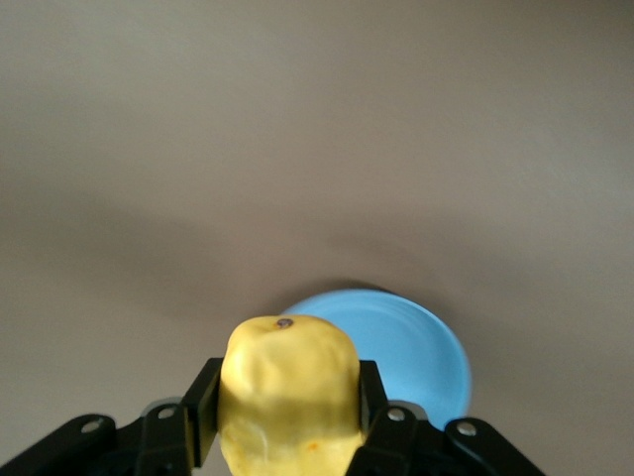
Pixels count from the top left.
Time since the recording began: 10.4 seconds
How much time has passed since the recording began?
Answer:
10.4 seconds
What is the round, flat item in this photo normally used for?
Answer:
It is normally used for serving or holding food.
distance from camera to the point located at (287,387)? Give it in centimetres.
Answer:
12.5
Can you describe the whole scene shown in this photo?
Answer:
A black gripper holds a lumpy yellow object that looks like a fruit or vegetable, with a small dark spot near its top. Behind it, a light blue plate rests on a plain beige-grey surface. Soft shadows fall across the otherwise empty surface.
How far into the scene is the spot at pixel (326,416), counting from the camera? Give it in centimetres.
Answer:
12.7
